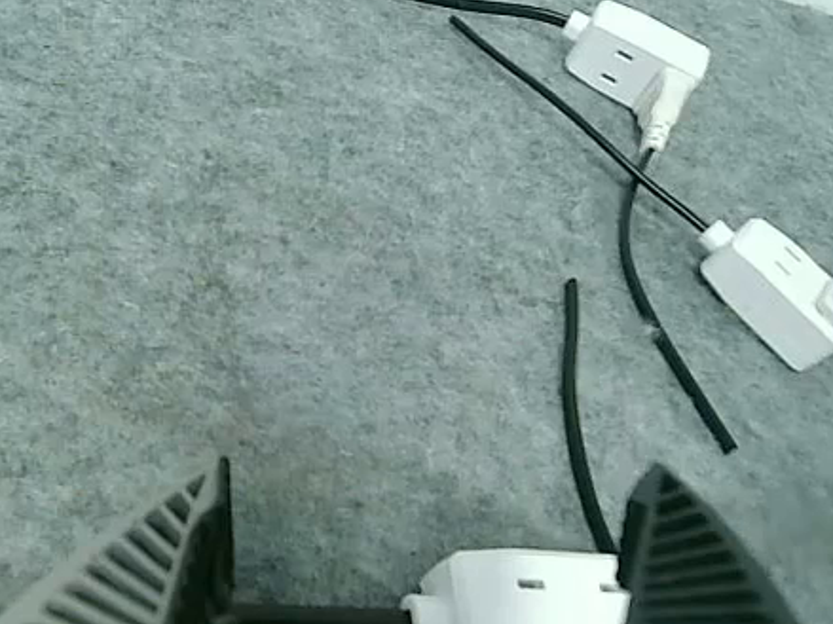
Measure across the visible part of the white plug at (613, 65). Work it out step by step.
Actual span ≈ 5.1 cm
Endpoints: (576, 44), (684, 104)
Span in the image = sqrt((684 - 576)^2 + (104 - 44)^2) = 124 px
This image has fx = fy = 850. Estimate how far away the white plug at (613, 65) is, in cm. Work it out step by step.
Depth = focal length * actual span / span in the image = 850 * 5.1 / 124 = 35.0 cm
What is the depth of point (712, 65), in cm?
42.4
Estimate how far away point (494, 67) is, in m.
0.357
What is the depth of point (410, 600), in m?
0.195
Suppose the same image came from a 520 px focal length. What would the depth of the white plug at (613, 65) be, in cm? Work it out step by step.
Depth = focal length * actual span / span in the image = 520 * 5.1 / 124 = 21.4 cm
